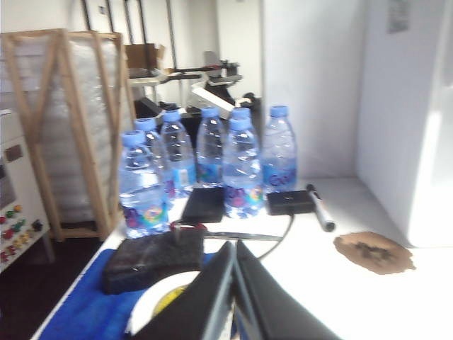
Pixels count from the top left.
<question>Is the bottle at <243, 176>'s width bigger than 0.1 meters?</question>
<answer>nope</answer>
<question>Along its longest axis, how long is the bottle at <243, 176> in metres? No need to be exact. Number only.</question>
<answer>0.17</answer>
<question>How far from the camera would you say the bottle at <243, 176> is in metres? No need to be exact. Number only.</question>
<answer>0.51</answer>
